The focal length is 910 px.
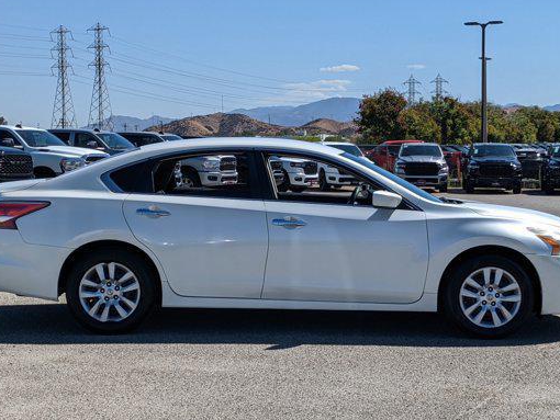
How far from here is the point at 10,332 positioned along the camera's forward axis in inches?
303

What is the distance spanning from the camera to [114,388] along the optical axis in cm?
593

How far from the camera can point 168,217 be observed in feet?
24.3

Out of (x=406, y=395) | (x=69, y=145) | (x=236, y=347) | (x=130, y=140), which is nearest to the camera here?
(x=406, y=395)

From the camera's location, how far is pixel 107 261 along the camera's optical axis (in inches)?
290

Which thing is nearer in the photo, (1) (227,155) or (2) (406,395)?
(2) (406,395)

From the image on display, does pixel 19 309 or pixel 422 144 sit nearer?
pixel 19 309

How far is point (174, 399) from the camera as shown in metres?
5.68

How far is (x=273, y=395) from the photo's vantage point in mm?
5780

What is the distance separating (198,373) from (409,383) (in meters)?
1.45

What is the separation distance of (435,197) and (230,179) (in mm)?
1724

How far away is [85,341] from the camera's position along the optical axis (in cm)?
733

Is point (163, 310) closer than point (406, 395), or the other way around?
point (406, 395)

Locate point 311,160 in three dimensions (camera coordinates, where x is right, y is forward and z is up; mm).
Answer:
(266, 7772, 420)

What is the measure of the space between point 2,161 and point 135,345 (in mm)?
13511

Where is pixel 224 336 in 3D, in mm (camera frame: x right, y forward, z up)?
(-457, 7530, -1042)

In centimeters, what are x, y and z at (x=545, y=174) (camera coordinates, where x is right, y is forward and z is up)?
(912, 3136, 121)

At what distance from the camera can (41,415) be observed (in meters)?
5.37

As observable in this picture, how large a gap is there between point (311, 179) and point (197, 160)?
1001mm

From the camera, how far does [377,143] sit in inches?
2692

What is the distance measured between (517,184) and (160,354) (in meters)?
26.2

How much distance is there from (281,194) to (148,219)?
1.11 metres

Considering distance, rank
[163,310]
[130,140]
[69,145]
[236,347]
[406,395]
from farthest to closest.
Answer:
[130,140] → [69,145] → [163,310] → [236,347] → [406,395]
